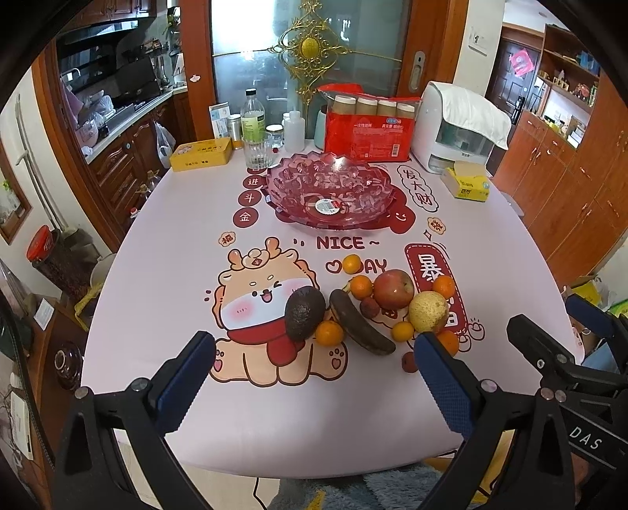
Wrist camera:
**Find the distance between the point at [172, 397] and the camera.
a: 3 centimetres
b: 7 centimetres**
b

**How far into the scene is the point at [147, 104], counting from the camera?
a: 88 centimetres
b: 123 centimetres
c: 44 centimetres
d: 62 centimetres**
b

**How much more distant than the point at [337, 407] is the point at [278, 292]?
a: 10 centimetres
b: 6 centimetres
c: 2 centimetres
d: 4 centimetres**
a

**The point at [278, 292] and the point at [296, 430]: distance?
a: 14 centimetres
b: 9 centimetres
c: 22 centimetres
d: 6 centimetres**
c

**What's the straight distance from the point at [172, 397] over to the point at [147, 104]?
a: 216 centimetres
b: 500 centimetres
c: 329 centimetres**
a

